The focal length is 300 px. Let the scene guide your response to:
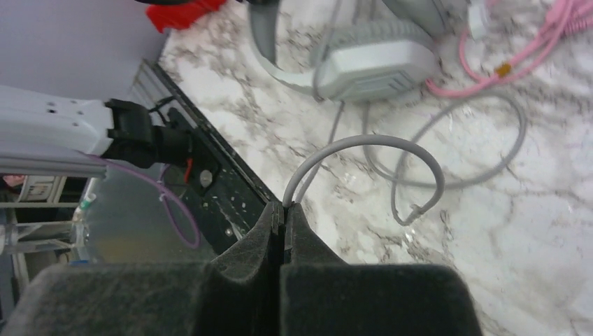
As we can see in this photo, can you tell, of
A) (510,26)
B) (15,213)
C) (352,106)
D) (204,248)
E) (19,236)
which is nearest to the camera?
(510,26)

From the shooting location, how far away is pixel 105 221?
2.414ft

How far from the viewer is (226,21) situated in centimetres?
52.0

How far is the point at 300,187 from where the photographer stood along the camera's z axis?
0.397m

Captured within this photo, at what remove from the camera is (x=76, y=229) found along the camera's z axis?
2.684 feet

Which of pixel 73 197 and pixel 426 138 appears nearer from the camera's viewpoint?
pixel 426 138

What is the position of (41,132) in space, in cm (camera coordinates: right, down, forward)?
(-31.2, -4.5, 36.5)

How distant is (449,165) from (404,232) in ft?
0.263

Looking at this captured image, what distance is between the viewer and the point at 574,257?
0.768ft

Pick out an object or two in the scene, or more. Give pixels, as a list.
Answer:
- grey cable (391, 143)
- pink cable (487, 80)

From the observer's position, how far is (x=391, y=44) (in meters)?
0.253

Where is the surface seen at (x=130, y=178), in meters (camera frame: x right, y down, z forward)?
(-0.377, 0.020, 0.678)

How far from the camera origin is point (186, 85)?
1.900ft

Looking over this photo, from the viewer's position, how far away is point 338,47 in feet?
0.862

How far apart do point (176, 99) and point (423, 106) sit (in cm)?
46.1

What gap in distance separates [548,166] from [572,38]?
106mm

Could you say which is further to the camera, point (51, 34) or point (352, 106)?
point (51, 34)

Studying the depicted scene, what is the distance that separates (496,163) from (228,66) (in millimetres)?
414
